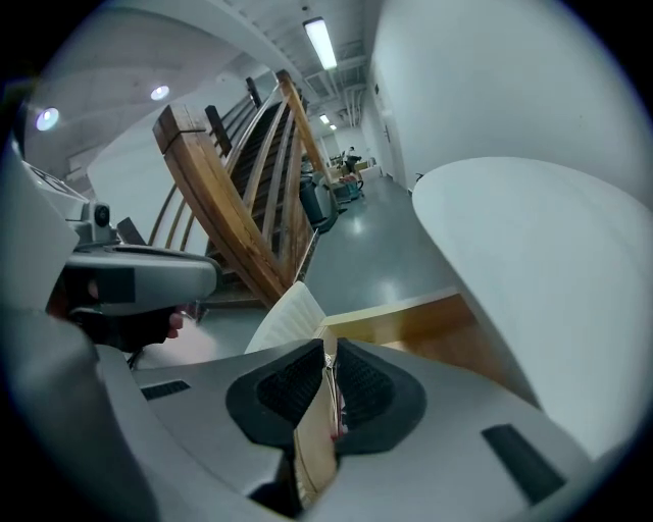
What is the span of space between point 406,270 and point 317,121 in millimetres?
5370

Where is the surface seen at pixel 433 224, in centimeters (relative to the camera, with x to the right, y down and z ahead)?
(6.9, -2.6, 9.2)

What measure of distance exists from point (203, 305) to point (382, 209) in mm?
2653

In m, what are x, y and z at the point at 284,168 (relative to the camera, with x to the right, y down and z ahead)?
(-0.540, -1.092, 1.569)

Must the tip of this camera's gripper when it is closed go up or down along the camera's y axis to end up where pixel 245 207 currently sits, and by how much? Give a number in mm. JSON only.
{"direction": "up", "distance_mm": 319}

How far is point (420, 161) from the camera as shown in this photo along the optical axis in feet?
4.56

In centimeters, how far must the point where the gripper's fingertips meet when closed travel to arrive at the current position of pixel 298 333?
9.3

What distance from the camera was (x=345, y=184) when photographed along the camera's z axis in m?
2.59

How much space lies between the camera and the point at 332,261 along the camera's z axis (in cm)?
150.6

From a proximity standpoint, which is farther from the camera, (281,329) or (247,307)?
(247,307)

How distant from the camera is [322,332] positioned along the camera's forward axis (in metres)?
0.21

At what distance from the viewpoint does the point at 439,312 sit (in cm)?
18.6

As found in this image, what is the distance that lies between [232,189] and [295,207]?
3.062 ft

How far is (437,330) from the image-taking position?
0.700 ft

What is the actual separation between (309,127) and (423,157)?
1715mm

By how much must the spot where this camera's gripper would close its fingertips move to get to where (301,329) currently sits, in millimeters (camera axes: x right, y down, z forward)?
(-32, 33, 83)

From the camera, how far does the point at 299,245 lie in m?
1.46

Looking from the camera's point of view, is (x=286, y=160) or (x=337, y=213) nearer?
(x=286, y=160)

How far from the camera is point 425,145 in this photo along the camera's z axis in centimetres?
113.3

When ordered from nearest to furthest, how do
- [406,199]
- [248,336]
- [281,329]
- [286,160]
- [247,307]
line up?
[281,329]
[248,336]
[247,307]
[286,160]
[406,199]

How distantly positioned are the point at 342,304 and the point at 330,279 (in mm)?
300

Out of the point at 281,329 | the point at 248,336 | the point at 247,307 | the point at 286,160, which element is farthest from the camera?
the point at 286,160

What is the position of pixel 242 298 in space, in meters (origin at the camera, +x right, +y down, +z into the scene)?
(-0.791, 0.309, 1.248)

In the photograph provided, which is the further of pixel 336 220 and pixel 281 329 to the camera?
pixel 336 220

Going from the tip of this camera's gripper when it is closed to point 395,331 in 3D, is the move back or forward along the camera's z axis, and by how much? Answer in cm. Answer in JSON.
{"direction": "forward", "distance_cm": 10.8}

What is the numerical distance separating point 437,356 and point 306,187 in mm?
1889

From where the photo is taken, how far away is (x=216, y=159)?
0.50m
